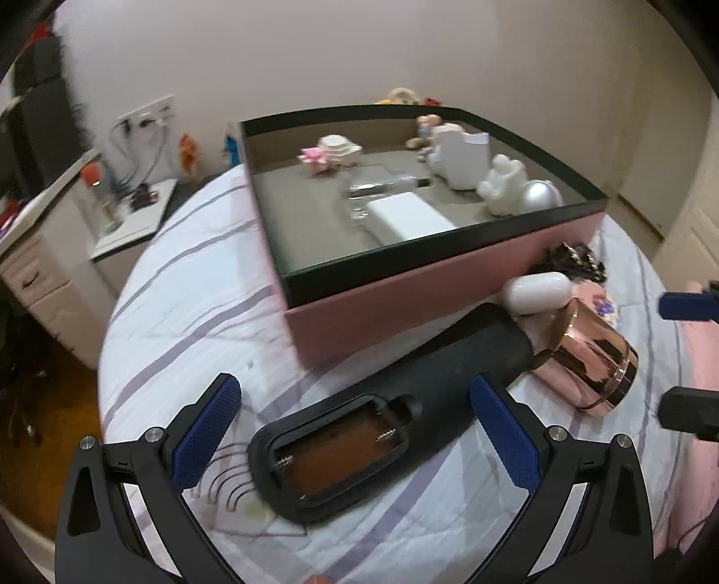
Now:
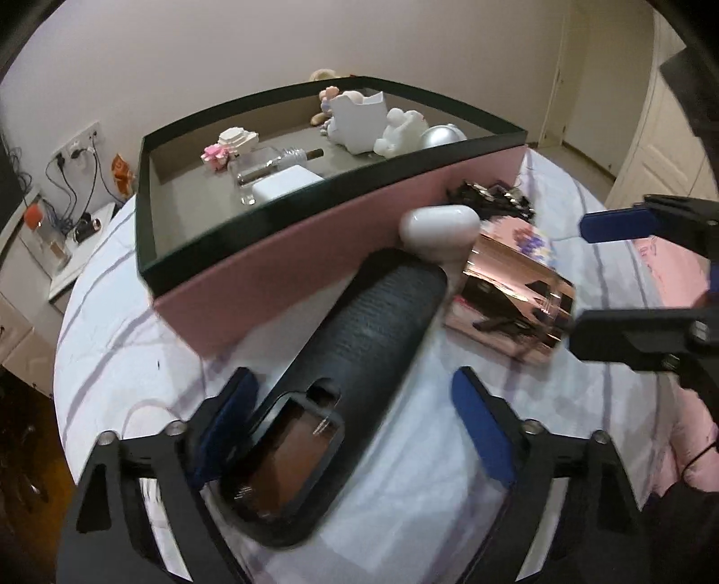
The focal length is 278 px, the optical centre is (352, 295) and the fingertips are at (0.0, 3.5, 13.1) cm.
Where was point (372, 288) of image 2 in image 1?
[472, 336]
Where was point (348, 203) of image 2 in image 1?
[471, 253]
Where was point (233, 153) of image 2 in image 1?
[335, 162]
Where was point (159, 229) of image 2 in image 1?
[272, 227]
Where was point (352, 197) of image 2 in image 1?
[475, 248]
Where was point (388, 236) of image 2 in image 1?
[493, 284]
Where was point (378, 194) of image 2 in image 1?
[494, 248]
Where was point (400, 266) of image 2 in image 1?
[499, 321]
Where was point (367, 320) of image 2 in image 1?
[463, 360]
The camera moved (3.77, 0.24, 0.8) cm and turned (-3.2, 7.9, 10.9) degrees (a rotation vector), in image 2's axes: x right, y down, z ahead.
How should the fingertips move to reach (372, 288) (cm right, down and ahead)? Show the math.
In image 1: (472, 336)
Lens distortion: too large to triangulate
Depth ≈ 12.4 cm
Right of the camera = (x - centre x) × depth / focal length = (372 - 352) × 12.4 / 278 = 0.9 cm
Down from the camera = (y - centre y) × depth / focal length = (288 - 295) × 12.4 / 278 = -0.3 cm
From the fingertips = (right, down, depth) - fingertips = (0.9, -0.3, 12.4) - (0.0, 3.5, 13.1) = (0.9, -3.8, -0.7) cm
If I closed now, would that point be between the fingertips? no
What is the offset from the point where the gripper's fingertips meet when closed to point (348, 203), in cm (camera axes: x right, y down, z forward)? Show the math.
In image 1: (471, 253)
Lens distortion: too large to triangulate
Depth ≈ 11.3 cm
Right of the camera ≈ -0.2 cm
Down from the camera ≈ -3.9 cm
From the fingertips = (right, down, depth) - fingertips = (-0.2, -3.9, 11.3) - (0.0, 3.5, 13.1) = (-0.2, -7.4, -1.8) cm
If I closed now, would that point be between the fingertips? no
